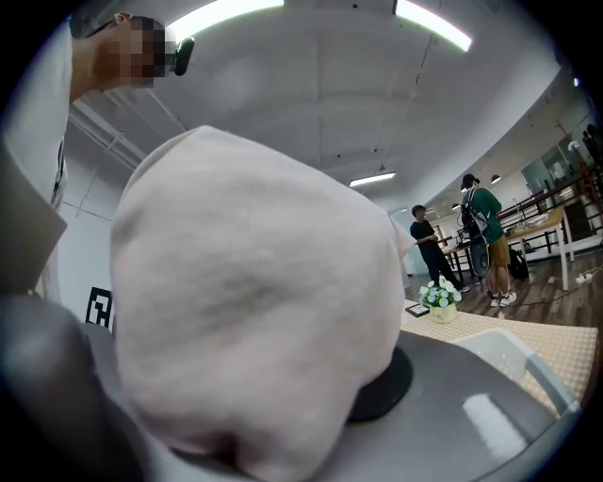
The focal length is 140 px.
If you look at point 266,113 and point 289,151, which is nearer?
point 266,113

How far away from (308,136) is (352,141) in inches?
43.32

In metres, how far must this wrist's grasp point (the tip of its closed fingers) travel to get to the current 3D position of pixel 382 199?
4.80

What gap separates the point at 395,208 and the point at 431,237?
231.1cm

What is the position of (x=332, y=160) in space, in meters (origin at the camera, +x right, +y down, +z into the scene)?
(0.780, -2.102, 3.274)

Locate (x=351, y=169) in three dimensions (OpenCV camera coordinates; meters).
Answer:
(1.410, -2.051, 3.598)

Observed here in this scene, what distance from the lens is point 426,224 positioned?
2065mm

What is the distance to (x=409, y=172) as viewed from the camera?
3410mm

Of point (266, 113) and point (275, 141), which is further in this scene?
point (275, 141)

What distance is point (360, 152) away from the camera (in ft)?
10.26

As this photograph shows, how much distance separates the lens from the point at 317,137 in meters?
2.54

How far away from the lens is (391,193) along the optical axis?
3.95 metres

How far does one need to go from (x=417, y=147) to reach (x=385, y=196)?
1.71 meters

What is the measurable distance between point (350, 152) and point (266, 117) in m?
2.16

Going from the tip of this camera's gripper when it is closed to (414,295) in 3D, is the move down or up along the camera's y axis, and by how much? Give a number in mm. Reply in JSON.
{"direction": "down", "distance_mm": 1136}

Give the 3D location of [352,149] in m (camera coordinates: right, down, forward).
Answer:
(1.256, -2.300, 2.999)

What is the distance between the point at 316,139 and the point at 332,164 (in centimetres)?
83.4

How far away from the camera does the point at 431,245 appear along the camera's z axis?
1.94 metres

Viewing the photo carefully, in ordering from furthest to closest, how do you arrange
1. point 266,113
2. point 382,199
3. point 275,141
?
point 382,199, point 275,141, point 266,113

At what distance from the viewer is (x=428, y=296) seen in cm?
47.9

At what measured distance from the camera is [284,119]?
200.2 cm

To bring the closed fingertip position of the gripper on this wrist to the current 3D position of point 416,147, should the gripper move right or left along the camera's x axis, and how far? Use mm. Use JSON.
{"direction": "right", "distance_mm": 3117}

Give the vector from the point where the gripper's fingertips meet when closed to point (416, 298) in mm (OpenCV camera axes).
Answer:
(2457, 1127, 2318)

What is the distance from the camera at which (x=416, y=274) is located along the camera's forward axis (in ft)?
12.26

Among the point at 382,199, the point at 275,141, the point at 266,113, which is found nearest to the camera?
the point at 266,113

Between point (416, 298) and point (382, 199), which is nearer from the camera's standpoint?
point (416, 298)

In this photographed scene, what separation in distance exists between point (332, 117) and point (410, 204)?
3531 millimetres
